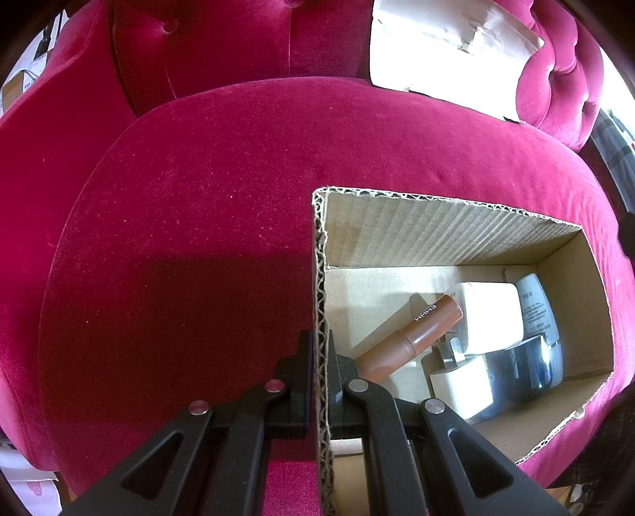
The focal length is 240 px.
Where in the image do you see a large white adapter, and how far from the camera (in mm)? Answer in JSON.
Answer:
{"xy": [490, 317], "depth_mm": 111}

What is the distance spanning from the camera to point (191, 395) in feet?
0.378

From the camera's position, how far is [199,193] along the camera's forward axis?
169 millimetres

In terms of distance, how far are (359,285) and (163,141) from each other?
252mm

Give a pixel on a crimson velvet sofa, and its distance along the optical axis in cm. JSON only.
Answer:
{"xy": [198, 198], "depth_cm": 16.7}

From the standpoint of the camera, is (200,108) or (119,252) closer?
(119,252)

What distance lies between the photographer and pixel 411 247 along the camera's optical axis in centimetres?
12.5

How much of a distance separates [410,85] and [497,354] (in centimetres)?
33.6

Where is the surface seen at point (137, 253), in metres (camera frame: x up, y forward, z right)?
(0.015, 0.149, -0.133)

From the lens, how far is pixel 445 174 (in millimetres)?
184

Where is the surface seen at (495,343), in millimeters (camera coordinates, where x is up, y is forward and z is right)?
(-40, 106, 103)

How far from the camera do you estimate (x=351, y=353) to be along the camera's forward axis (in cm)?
12.8

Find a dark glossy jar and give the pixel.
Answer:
(528,364)

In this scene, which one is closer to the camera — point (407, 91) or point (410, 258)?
point (410, 258)

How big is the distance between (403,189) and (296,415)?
171 mm

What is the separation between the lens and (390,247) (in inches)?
4.90

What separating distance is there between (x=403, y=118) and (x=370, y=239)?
196 mm

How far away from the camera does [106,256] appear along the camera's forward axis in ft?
0.484

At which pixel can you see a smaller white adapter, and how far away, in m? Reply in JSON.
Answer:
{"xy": [462, 383], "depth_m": 0.099}

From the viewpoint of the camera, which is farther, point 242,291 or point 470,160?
point 470,160

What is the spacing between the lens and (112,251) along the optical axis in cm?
15.0

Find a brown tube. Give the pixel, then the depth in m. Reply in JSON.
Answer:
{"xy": [412, 337], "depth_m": 0.108}

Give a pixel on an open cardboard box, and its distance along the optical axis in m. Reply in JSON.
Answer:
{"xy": [456, 237], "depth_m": 0.116}
